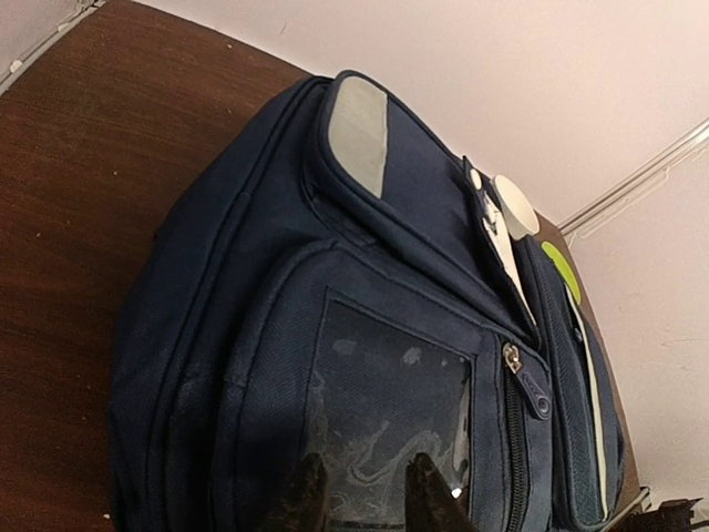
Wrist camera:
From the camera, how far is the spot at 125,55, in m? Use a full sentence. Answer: The spot at 125,55 sits 0.314 m from the camera.
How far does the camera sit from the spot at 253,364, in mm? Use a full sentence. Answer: From where the picture was taken, the spot at 253,364 is about 101 mm away.
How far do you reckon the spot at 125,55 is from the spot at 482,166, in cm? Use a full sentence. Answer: In the real scene, the spot at 125,55 and the spot at 482,166 are separated by 69.4 cm, point to point.
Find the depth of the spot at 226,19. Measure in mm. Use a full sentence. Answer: Relative to the camera, the spot at 226,19 sits at a depth of 450 mm.
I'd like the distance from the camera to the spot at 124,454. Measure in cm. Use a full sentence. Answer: The spot at 124,454 lies at roughly 8.2 cm from the camera.
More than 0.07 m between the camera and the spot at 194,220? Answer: yes
